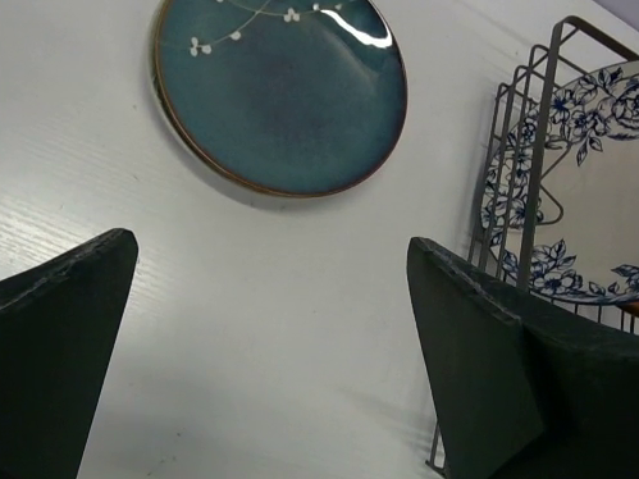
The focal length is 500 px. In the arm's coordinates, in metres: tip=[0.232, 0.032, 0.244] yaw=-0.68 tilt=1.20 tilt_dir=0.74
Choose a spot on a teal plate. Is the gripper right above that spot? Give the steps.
Teal plate: at (278, 68)
Going straight down, the gripper lands at: (158, 297)
Error right in the picture ≈ 0.079 m
Error up in the picture ≈ 0.189 m
Picture right, in the arm's axes = (cos(yaw), sin(yaw)) = (cos(-0.68), sin(-0.68)) = (0.778, -0.629)
Picture up, in the arm's axes = (-sin(yaw), cos(yaw)) = (0.629, 0.778)
Move = error right × picture right + error up × picture up = 0.079 × (0.778, -0.629) + 0.189 × (0.629, 0.778) = (0.180, 0.097) m
Target = tip + move = (0.232, 0.032) + (0.180, 0.097) = (0.412, 0.129) m
Length of the move = √(0.180² + 0.097²) = 0.204 m
Lined up (within 0.02 m)? 0.204 ≥ 0.02, so no
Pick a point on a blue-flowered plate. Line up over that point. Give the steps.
Blue-flowered plate: at (622, 133)
Going straight down, the gripper lands at: (158, 297)
Error right in the picture ≈ 0.341 m
Error up in the picture ≈ 0.134 m
Picture right, in the arm's axes = (cos(yaw), sin(yaw)) = (cos(-0.68), sin(-0.68)) = (0.778, -0.629)
Picture up, in the arm's axes = (-sin(yaw), cos(yaw)) = (0.629, 0.778)
Move = error right × picture right + error up × picture up = 0.341 × (0.778, -0.629) + 0.134 × (0.629, 0.778) = (0.350, -0.110) m
Target = tip + move = (0.232, 0.032) + (0.350, -0.110) = (0.582, -0.078) m
Length of the move = √(0.350² + (-0.110)²) = 0.367 m
Lined up before the move (within 0.02 m)? 0.367 ≥ 0.02, so no
